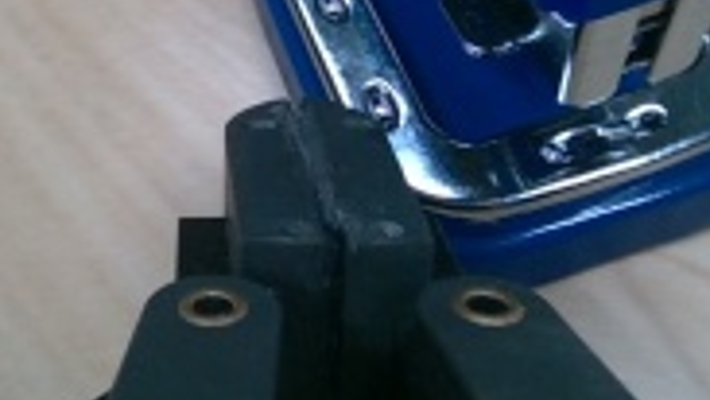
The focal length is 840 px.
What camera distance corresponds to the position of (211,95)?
0.124 m

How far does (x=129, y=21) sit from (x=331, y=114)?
0.058 metres

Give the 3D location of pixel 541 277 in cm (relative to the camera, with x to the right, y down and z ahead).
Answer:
(2.2, 0.9, 10.8)

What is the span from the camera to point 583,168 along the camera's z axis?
0.099m

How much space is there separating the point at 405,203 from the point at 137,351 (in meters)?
0.028

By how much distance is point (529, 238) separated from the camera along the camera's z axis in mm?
102

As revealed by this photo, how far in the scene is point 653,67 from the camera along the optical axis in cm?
9.8

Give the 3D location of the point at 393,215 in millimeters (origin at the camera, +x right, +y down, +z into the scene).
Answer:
(3, 1, 78)

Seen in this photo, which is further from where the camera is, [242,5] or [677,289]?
[242,5]

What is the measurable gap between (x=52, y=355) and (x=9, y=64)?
5.0cm

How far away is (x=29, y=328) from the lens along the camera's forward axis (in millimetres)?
108

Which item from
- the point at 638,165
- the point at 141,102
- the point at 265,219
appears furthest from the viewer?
the point at 141,102

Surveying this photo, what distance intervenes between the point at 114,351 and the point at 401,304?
0.153 feet

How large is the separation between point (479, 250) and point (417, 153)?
0.058 ft

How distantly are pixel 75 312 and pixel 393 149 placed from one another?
0.169 ft

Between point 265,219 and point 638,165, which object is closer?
point 265,219

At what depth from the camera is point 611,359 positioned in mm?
105

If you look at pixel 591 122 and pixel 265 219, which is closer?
pixel 265 219

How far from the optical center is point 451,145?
100 mm

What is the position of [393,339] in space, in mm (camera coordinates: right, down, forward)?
(3, 13, 79)

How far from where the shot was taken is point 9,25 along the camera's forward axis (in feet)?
0.431

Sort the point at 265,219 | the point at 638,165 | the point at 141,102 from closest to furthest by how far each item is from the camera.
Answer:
1. the point at 265,219
2. the point at 638,165
3. the point at 141,102

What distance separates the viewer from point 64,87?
0.411 feet
